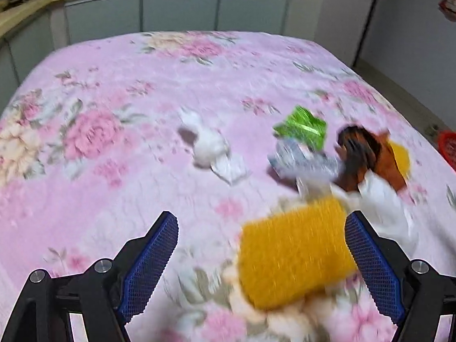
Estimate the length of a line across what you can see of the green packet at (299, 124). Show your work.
Physical size ≈ 4.7 cm
Edges: (285, 119), (325, 134)
Size in the image = √((325 − 285)² + (134 − 119)²) = 43 px
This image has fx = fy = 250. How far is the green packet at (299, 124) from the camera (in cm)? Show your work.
Depth = focal length × physical size ÷ size in the image = 250 × 4.7 ÷ 43 = 27.3 cm
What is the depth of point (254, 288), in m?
0.14
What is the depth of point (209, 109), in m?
0.31
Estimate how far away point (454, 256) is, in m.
0.19
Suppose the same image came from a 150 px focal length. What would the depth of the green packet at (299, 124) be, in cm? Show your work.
Depth = focal length × physical size ÷ size in the image = 150 × 4.7 ÷ 43 = 16.4 cm
